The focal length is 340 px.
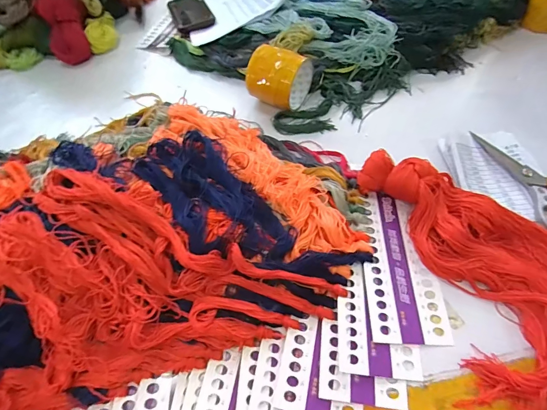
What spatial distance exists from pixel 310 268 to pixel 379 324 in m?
0.093

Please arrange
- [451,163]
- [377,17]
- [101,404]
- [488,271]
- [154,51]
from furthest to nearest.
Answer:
[154,51] → [377,17] → [451,163] → [488,271] → [101,404]

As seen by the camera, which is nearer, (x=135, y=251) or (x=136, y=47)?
(x=135, y=251)

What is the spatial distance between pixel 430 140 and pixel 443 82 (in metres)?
0.149

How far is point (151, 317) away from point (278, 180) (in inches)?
8.39

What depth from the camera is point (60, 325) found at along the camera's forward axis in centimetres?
32.7

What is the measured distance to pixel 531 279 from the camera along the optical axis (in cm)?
36.5

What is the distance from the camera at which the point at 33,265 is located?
335 mm

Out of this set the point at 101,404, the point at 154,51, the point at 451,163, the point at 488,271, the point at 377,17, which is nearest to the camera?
the point at 101,404

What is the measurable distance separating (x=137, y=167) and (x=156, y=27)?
46.1cm

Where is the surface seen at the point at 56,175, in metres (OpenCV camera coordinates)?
(-0.256, -0.035, 0.403)

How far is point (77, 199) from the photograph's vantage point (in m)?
0.375

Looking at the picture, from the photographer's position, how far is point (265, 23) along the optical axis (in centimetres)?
61.6

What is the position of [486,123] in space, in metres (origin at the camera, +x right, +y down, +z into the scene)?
(0.323, -0.124, 0.519)

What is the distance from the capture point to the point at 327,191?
423 millimetres

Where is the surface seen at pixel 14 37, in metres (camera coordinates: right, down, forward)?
(-0.496, -0.322, 0.654)

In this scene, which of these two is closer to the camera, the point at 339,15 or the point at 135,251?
the point at 135,251

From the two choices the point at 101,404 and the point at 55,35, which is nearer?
the point at 101,404

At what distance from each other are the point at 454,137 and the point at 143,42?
2.009 ft

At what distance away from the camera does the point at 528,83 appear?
0.569 meters

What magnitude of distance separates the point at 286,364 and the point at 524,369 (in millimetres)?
233

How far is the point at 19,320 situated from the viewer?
0.335m

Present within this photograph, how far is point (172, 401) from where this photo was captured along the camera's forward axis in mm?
336
